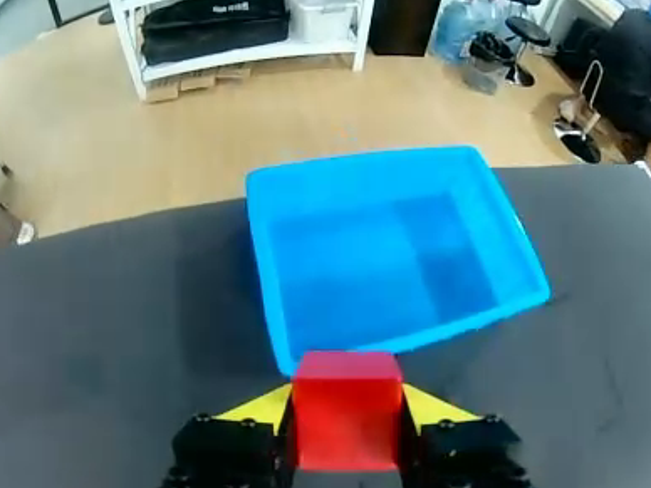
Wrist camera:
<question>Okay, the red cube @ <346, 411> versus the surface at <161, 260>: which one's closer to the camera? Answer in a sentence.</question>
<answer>That's the red cube @ <346, 411>.</answer>
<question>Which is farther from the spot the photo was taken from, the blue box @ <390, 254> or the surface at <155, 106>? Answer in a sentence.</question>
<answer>That's the surface at <155, 106>.</answer>
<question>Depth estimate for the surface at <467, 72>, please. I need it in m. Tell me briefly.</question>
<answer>1.67 meters, roughly.</answer>
